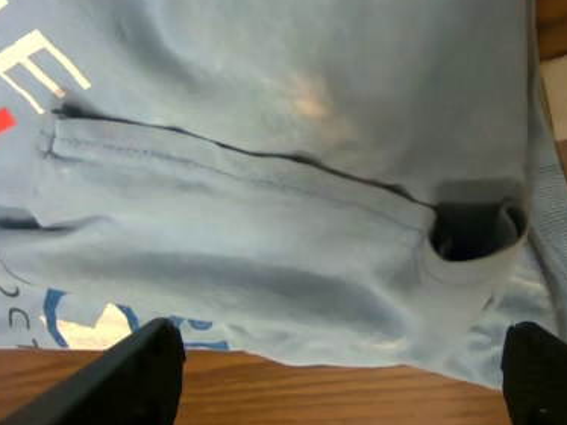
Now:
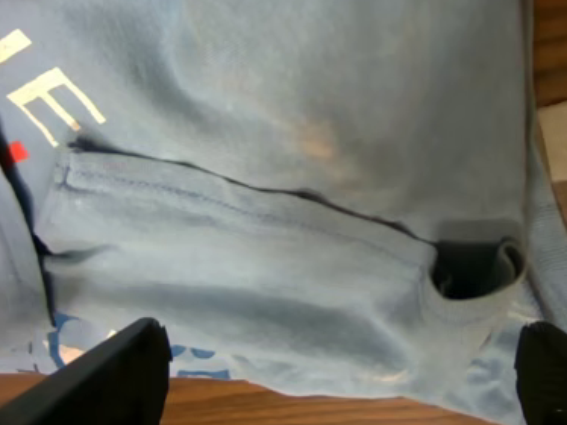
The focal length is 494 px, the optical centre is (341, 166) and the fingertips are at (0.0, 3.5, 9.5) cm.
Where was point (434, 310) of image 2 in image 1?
[434, 274]
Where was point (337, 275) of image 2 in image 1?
[334, 241]
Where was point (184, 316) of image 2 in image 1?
[179, 287]
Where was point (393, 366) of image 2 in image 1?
[392, 333]
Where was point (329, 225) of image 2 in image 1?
[326, 189]
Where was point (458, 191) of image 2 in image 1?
[458, 151]
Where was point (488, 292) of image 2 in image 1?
[490, 253]
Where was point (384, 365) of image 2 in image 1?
[383, 332]
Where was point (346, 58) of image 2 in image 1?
[338, 8]
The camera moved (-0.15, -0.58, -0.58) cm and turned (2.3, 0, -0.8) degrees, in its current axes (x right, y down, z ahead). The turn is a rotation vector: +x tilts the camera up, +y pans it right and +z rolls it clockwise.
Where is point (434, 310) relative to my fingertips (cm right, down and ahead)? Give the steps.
Match in image 1: (434, 274)
Lens distortion: small
Without the rotation = (434, 274) rotated by (-2.3, 0, 0.8) degrees = (433, 296)
Disparity in y = 296 - 310 = -14 px
Pixels from centre = 296 - 166 = 130 px
Depth = (focal length * move down - pixels from centre * move ahead) / disparity = (494 * (-0.58) - 130 * (-0.58)) / (-14) = (-286.52 - (-75.4)) / (-14) = -211.12 / (-14) = 15.1 cm
Right of the camera = (x - centre x) * depth / focal length = (434 - 341) * 15.1 / 494 = 2.8 cm
Down from the camera = (y - centre y) * depth / focal length = (310 - 166) * 15.1 / 494 = 4.4 cm
Offset = (right, down, depth) - fingertips = (2.8, 4.4, 15.1) - (0.0, 3.5, 9.5) = (2.8, 0.9, 5.6) cm
Between the fingers? no
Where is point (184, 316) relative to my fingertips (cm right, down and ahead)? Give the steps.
Match in image 1: (179, 287)
Lens distortion: small
Without the rotation = (179, 287) rotated by (-2.3, 0, 0.8) degrees = (175, 306)
Disparity in y = 306 - 316 = -10 px
Pixels from centre = 306 - 166 = 140 px
Depth = (focal length * move down - pixels from centre * move ahead) / disparity = (494 * (-0.58) - 140 * (-0.58)) / (-10) = (-286.52 - (-81.2)) / (-10) = -205.32 / (-10) = 20.5 cm
Right of the camera = (x - centre x) * depth / focal length = (184 - 341) * 20.5 / 494 = -6.5 cm
Down from the camera = (y - centre y) * depth / focal length = (316 - 166) * 20.5 / 494 = 6.2 cm
Offset = (right, down, depth) - fingertips = (-6.5, 6.2, 20.5) - (0.0, 3.5, 9.5) = (-6.5, 2.7, 11.0) cm
Between the fingers? no
